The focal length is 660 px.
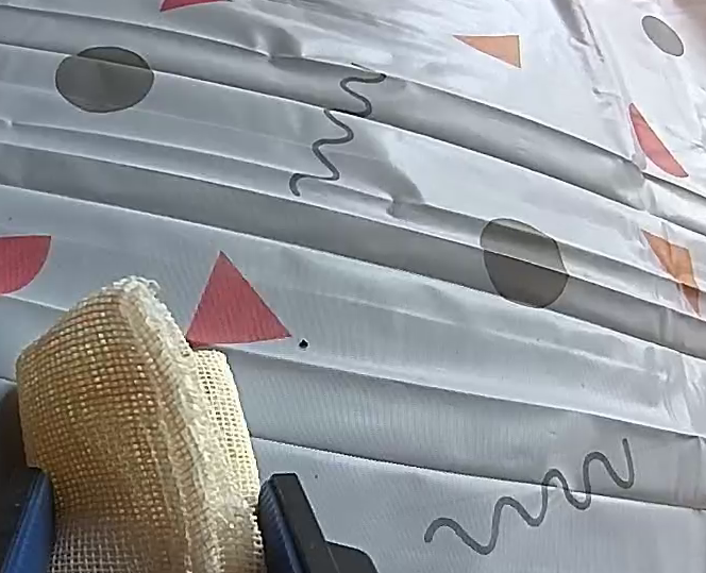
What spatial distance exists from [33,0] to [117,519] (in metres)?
0.183

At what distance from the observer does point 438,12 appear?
0.256 m

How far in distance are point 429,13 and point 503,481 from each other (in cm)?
18.6

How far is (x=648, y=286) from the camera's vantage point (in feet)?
0.678

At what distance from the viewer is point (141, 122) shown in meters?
0.176

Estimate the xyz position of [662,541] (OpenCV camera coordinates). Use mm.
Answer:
(92, 66, 159)

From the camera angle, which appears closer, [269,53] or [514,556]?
[514,556]

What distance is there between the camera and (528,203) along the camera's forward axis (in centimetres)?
20.6

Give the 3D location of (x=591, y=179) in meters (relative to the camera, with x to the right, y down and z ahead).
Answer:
(0.089, -0.038, 0.226)

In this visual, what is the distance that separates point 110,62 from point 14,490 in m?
0.141

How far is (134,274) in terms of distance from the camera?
0.491 feet

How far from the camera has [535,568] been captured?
0.469ft

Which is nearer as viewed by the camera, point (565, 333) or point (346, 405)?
point (346, 405)

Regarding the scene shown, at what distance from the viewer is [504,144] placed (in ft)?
0.720

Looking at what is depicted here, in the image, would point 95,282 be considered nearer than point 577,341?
Yes

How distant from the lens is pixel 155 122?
0.178 metres

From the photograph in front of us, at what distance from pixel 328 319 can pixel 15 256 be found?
0.255ft
